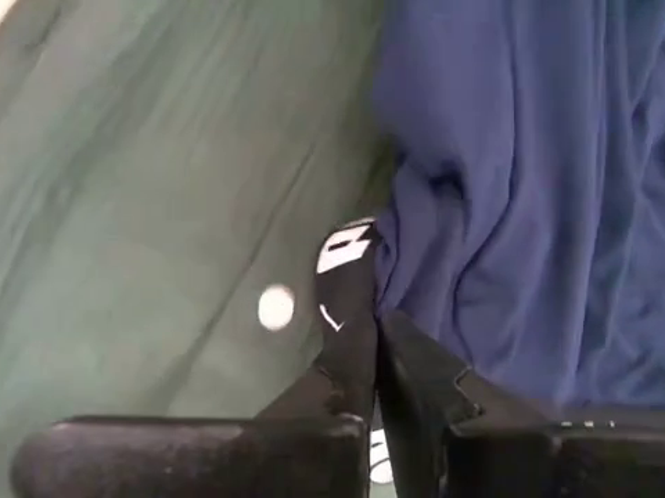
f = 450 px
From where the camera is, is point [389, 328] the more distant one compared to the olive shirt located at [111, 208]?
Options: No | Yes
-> No
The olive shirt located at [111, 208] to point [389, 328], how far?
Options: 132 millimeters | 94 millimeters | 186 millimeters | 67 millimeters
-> 94 millimeters
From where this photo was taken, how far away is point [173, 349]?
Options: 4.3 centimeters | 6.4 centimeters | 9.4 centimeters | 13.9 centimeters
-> 13.9 centimeters
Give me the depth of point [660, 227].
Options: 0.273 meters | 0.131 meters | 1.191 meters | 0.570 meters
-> 0.273 meters
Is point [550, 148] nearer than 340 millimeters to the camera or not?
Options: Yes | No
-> Yes
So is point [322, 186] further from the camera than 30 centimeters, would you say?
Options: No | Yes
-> No
